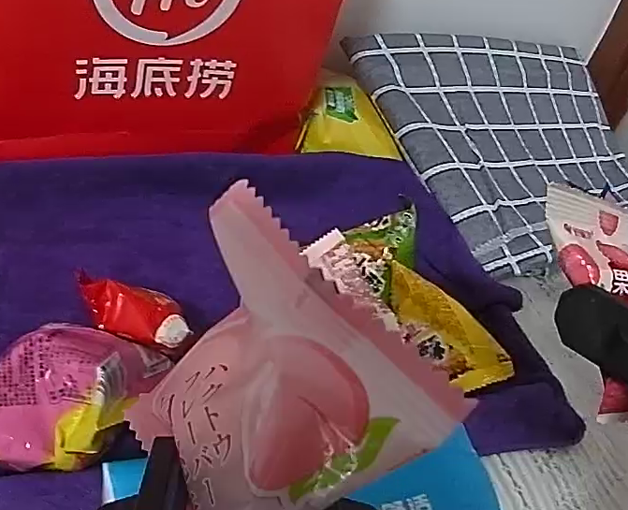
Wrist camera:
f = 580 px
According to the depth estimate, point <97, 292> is 25 centimetres from the camera.
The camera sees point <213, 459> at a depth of 10 centimetres.
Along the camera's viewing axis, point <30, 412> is 19 centimetres out.
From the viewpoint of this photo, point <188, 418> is 11 centimetres away.
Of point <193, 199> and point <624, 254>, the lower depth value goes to point <624, 254>.
